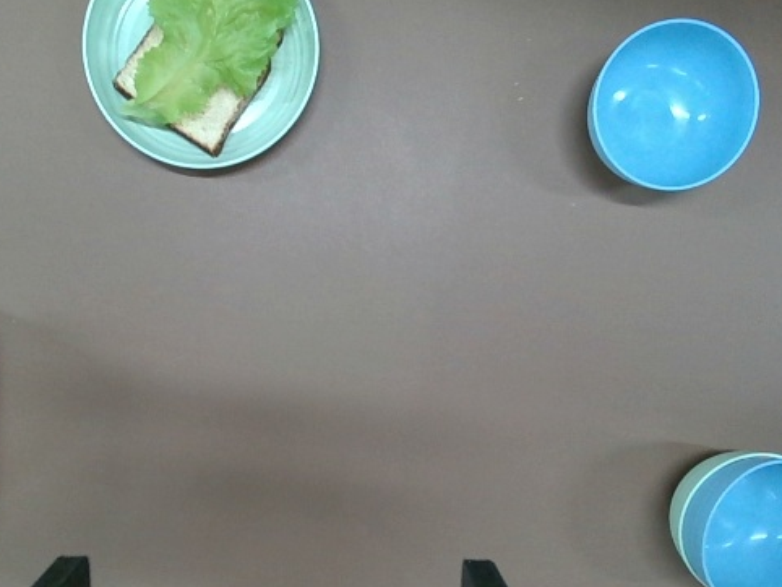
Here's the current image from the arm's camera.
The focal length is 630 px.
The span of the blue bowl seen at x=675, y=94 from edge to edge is 5 inches.
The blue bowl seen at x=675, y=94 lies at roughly 21 inches from the camera.
